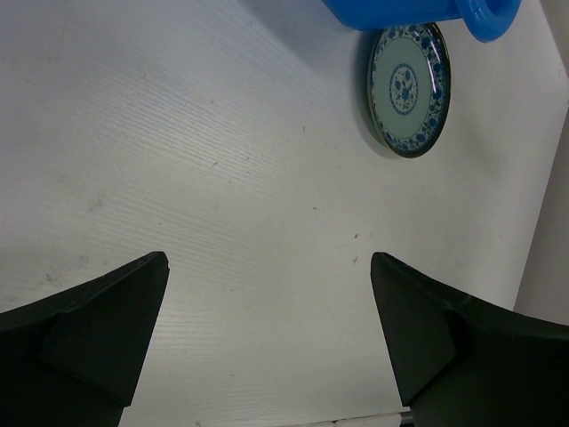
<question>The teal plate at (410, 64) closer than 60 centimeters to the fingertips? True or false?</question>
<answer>True.</answer>
